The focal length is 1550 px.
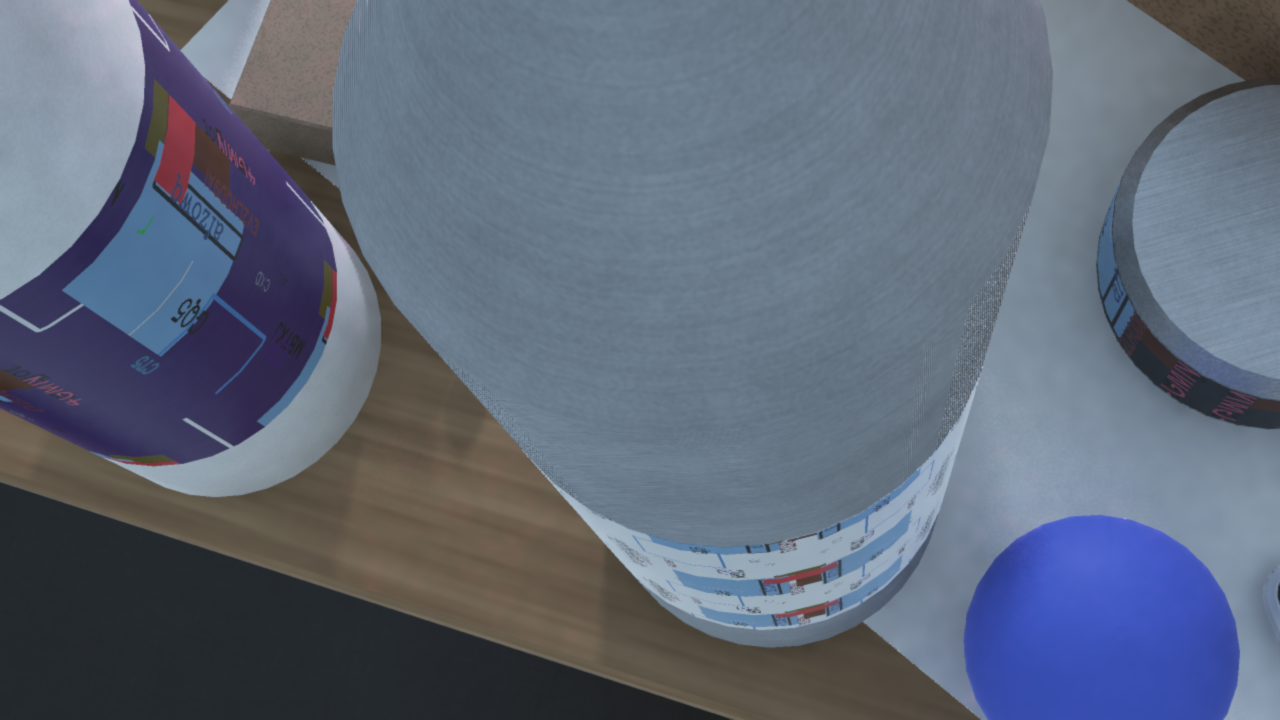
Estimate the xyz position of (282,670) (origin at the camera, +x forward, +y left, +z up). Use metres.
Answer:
(1.168, 0.270, -0.235)

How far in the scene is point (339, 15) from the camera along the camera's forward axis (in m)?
0.432

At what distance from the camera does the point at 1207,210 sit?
379 millimetres

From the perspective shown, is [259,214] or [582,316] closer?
[582,316]

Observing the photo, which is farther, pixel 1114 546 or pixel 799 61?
pixel 1114 546

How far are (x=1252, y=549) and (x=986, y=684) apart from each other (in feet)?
0.296

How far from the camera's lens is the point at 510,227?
16.0 centimetres

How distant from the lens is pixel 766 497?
21.4 cm

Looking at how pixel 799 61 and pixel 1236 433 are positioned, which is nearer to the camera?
pixel 799 61

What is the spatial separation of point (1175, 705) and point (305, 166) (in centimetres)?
28.0

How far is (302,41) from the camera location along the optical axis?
43.1 centimetres

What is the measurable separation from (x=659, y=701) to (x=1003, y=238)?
3.236 feet

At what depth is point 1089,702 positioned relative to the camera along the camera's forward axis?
32.9 cm

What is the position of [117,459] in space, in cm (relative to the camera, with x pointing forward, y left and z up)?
(38.8, 13.1, -2.5)

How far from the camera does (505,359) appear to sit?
0.576ft

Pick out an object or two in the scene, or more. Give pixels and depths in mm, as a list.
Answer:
- ball [1100, 628]: 329 mm

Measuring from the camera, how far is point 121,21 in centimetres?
28.5

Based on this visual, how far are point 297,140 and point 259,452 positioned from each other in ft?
0.308
